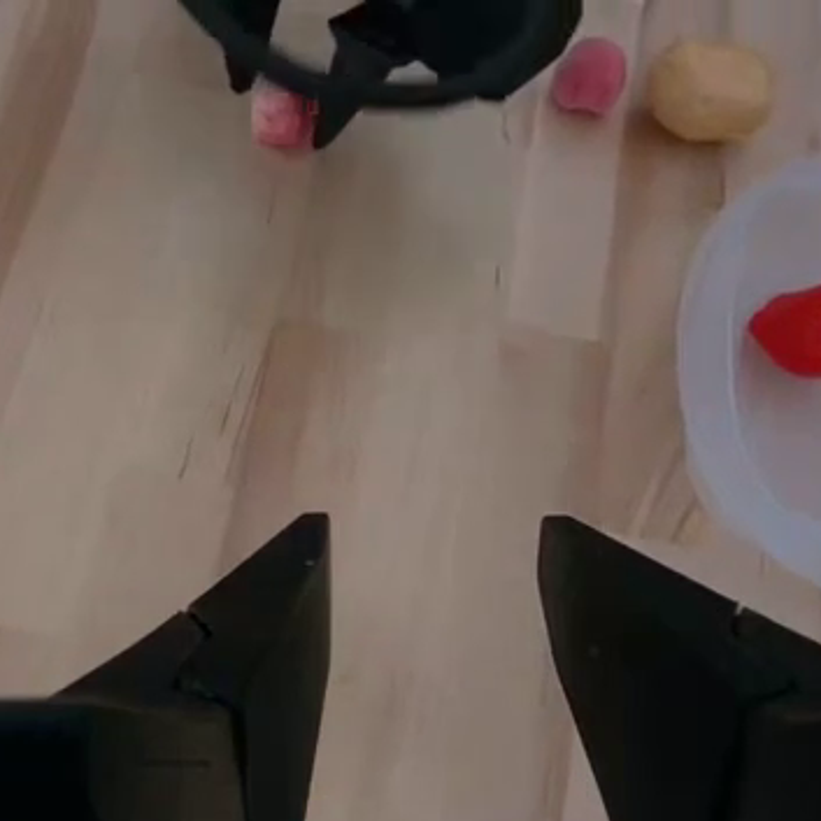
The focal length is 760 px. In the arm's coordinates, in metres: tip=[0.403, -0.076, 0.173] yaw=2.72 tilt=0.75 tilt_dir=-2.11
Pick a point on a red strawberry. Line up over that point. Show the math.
Red strawberry: at (819, 324)
Going straight down, the gripper lands at: (348, 665)
Gap right in the picture ≈ 0.178 m
Gap up in the picture ≈ 0.121 m
Picture right, in the arm's axes = (cos(yaw), sin(yaw)) = (cos(2.72), sin(2.72)) = (-0.912, 0.409)
Picture up, in the arm's axes = (-sin(yaw), cos(yaw)) = (-0.409, -0.912)
Move = gap right × picture right + gap up × picture up = 0.178 × (-0.912, 0.409) + 0.121 × (-0.409, -0.912) = (-0.212, -0.038) m
Target = tip + move = (0.403, -0.076) + (-0.212, -0.038) = (0.191, -0.114) m
Length of the move = √((-0.212)² + (-0.038)²) = 0.215 m
Lined up already (within 0.02 m)? 0.215 ≥ 0.02, so no
